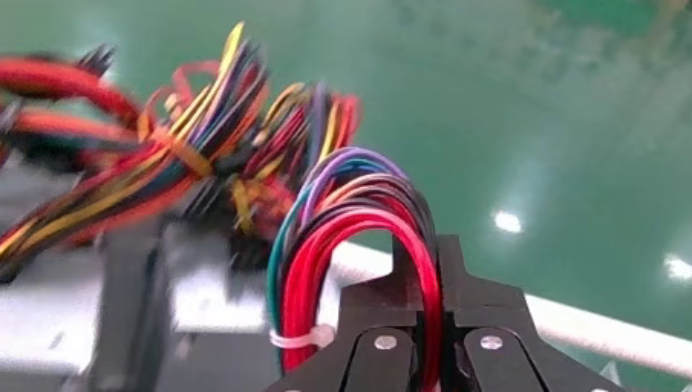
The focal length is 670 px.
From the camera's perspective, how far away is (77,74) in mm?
334

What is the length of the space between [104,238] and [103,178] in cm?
4.6

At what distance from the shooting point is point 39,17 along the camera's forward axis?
7.007ft

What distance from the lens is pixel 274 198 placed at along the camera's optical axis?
0.318 meters

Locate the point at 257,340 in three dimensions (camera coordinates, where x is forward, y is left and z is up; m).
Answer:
(0.303, 0.040, -0.066)

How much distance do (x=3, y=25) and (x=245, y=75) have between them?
204.6 centimetres

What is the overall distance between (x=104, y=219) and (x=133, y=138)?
0.125 feet

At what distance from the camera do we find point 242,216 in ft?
1.035

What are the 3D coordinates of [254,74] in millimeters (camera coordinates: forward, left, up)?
(316, 41, 56)

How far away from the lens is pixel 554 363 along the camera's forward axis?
0.106 meters

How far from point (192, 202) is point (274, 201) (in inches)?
1.52

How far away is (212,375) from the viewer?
31.1 centimetres

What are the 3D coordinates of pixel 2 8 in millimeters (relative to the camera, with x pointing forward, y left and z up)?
(2120, 1038, 565)

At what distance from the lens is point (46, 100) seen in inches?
13.26

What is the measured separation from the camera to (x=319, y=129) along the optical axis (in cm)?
33.2

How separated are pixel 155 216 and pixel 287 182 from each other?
0.065 metres

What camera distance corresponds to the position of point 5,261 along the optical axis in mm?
280
